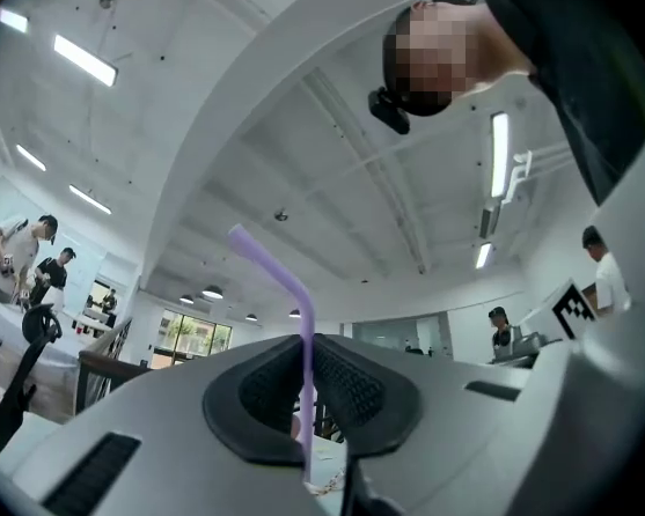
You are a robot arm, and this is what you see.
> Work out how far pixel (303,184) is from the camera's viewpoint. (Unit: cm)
It's about 280.7 cm away.
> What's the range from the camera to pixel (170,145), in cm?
About 191.2 cm.
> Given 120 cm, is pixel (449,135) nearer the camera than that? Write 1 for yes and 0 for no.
0
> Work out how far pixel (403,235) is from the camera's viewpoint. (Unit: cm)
360.9 cm.
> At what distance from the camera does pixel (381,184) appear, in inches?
Pixel (381,184) sits about 97.1 in away.
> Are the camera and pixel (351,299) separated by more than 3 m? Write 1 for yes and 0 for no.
1
